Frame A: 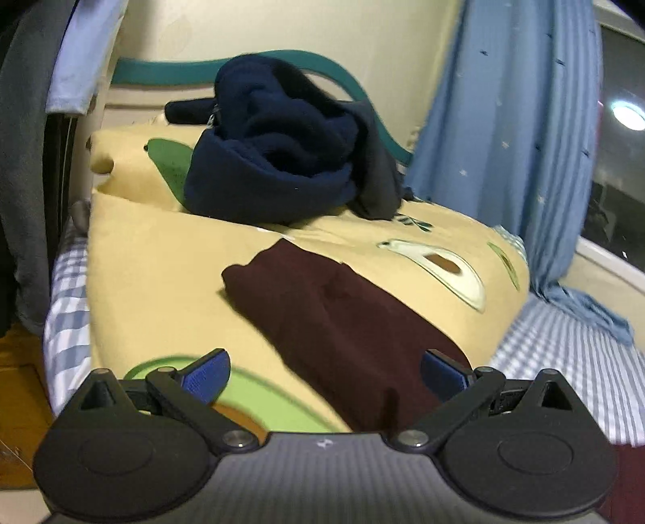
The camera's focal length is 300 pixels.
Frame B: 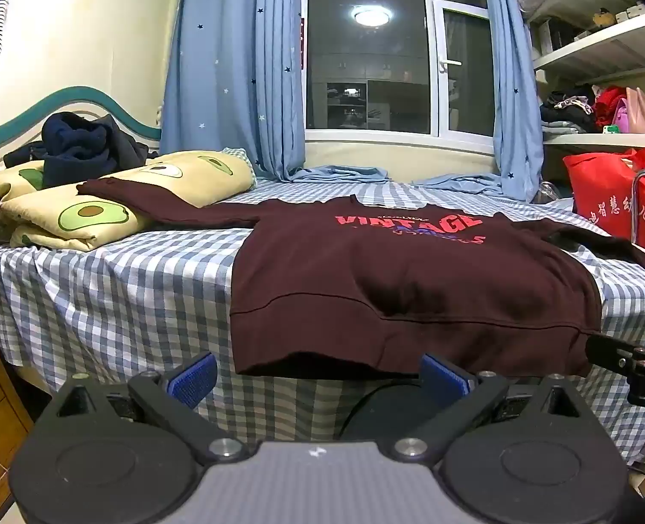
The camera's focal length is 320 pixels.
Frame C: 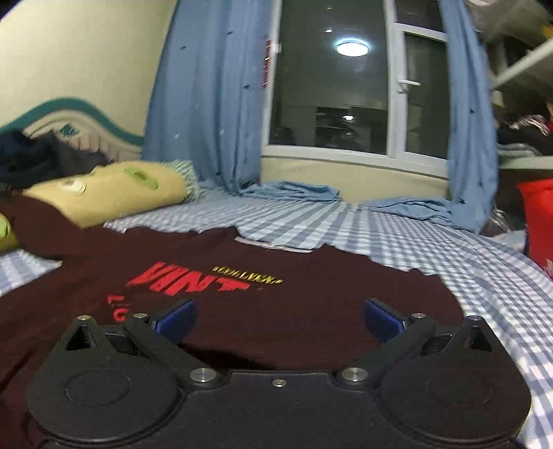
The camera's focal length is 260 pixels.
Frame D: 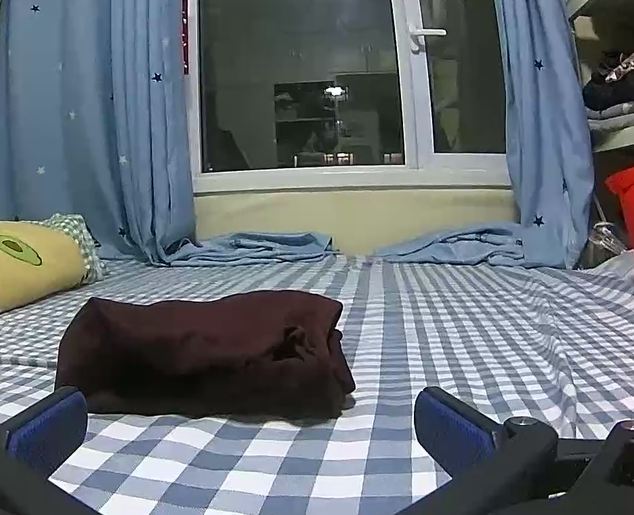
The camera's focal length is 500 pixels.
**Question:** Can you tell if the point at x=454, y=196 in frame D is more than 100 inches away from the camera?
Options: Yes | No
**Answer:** No

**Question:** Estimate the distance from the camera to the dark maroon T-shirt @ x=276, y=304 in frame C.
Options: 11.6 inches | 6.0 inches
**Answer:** 11.6 inches

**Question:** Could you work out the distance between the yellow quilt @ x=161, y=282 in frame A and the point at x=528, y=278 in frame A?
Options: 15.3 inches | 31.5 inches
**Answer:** 31.5 inches

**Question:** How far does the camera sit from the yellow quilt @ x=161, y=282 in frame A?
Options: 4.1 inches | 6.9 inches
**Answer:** 6.9 inches

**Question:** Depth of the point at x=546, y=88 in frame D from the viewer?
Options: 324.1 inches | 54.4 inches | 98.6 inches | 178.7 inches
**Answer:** 54.4 inches

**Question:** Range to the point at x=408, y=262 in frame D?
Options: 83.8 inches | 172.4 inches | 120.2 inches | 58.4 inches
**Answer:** 58.4 inches

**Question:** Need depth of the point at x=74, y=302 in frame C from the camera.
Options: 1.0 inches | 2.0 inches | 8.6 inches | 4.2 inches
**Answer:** 8.6 inches

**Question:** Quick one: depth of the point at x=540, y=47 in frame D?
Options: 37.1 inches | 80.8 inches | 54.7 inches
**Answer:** 54.7 inches

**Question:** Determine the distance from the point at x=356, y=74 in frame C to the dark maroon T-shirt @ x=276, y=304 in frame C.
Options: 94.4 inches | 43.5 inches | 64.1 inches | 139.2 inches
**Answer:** 64.1 inches

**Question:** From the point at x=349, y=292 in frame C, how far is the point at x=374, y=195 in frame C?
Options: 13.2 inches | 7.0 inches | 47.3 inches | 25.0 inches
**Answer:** 47.3 inches

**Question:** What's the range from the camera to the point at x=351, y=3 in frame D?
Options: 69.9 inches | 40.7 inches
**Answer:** 69.9 inches

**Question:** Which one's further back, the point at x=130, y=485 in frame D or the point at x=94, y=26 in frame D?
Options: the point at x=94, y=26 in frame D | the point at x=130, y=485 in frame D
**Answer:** the point at x=94, y=26 in frame D

